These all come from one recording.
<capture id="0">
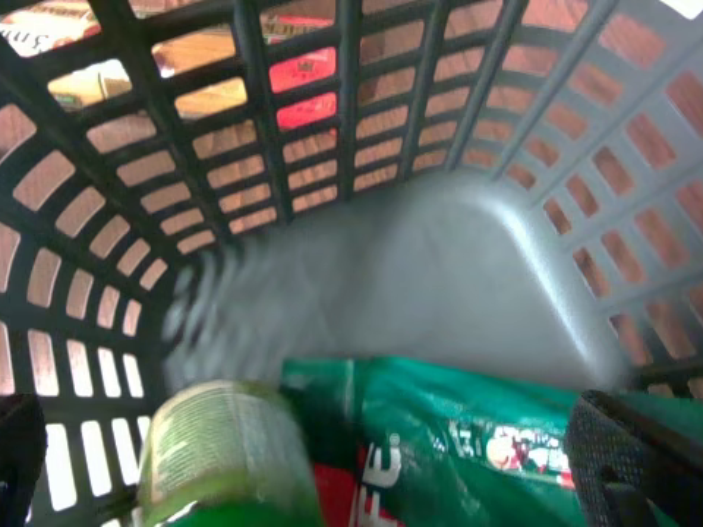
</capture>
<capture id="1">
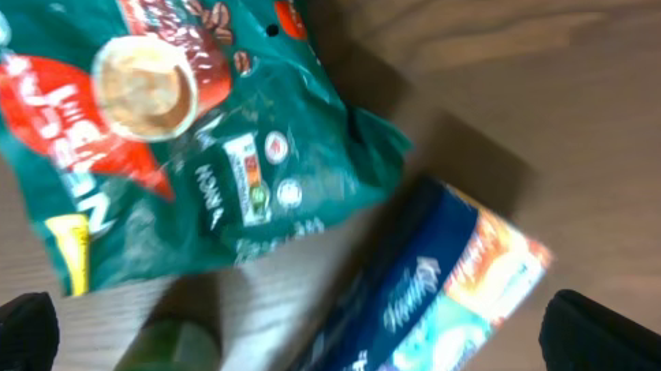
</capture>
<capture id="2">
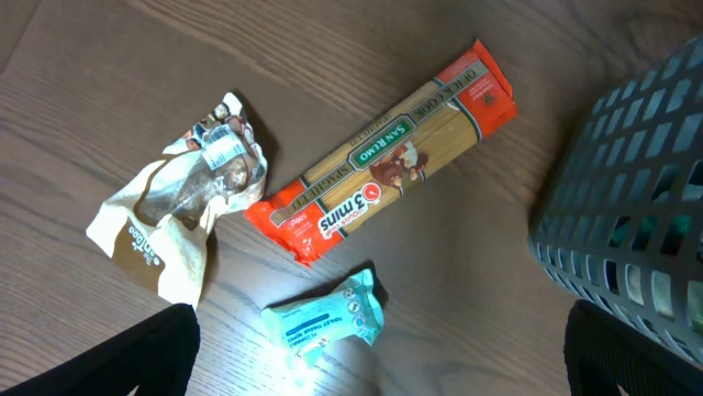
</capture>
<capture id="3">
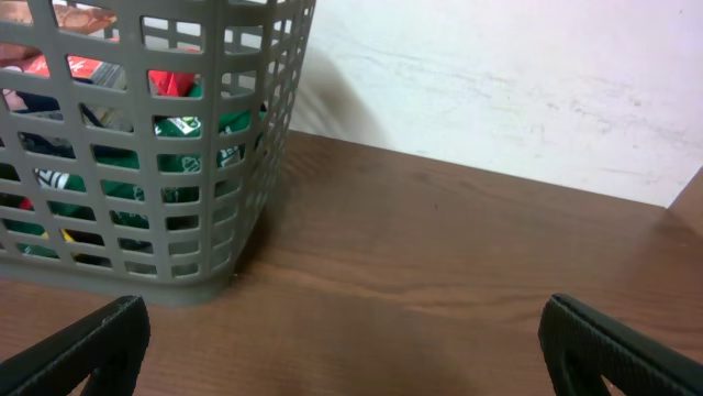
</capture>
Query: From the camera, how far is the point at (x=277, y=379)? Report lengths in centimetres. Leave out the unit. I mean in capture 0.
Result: 25.0
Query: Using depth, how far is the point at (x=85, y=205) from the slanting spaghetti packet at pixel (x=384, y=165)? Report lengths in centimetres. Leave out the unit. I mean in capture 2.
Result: 34.0
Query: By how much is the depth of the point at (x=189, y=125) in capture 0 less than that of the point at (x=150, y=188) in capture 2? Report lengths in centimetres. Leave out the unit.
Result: 22.4
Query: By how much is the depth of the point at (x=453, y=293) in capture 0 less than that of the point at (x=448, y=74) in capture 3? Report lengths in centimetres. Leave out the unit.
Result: 28.5
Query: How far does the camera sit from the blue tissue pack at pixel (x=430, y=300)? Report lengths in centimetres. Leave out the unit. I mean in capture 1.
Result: 25.7
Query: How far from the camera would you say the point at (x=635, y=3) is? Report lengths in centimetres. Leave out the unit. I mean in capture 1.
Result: 27.8
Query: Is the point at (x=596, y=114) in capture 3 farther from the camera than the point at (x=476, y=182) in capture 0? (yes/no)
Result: Yes
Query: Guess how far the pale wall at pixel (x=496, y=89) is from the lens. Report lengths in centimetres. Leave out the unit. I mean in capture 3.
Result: 56.1
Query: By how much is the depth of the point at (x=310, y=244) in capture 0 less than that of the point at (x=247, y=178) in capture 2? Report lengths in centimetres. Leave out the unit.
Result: 9.2
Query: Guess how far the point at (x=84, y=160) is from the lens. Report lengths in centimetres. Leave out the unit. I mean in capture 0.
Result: 15.8
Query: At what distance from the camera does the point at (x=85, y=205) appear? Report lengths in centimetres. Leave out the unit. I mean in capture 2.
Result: 40.1
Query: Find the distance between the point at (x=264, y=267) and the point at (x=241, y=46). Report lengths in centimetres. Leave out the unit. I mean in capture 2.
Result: 25.3
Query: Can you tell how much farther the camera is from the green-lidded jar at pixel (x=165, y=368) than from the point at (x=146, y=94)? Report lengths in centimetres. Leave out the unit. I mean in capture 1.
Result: 4.3
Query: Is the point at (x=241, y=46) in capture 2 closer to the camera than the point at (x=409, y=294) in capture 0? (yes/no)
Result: No
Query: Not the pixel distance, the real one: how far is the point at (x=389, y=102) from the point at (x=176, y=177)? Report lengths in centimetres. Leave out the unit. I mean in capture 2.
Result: 24.9
